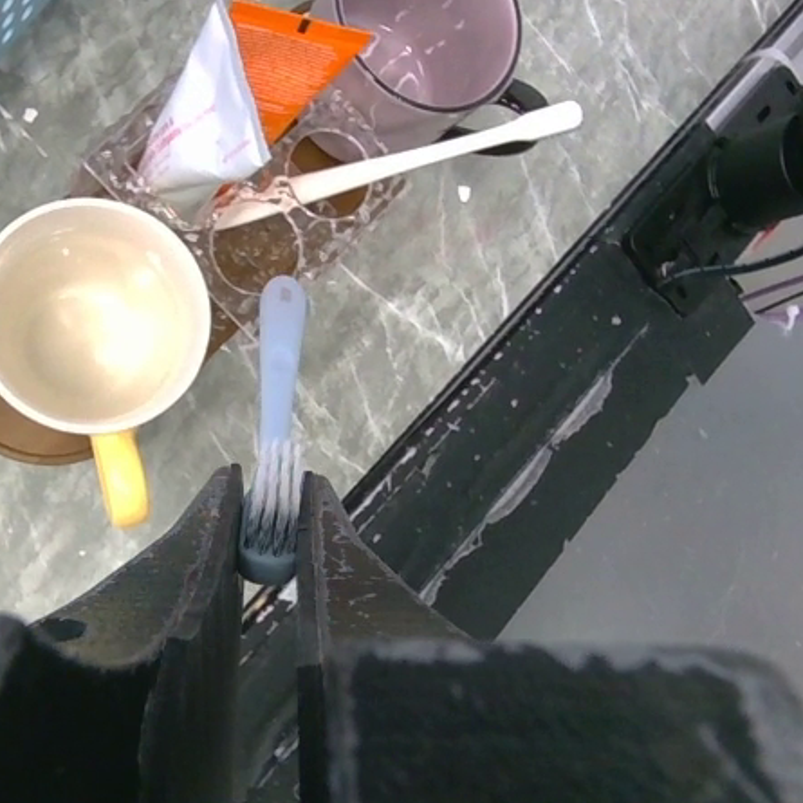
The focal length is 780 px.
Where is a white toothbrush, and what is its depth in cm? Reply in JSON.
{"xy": [558, 118], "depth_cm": 27.8}
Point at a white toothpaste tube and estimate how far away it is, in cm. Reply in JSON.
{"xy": [208, 150], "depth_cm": 25.1}
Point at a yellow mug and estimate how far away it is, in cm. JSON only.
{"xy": [85, 298], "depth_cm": 35.5}
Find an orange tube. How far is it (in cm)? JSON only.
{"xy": [298, 49], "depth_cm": 25.5}
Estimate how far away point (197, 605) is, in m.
0.08
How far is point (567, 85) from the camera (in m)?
0.49
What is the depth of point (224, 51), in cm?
23.1
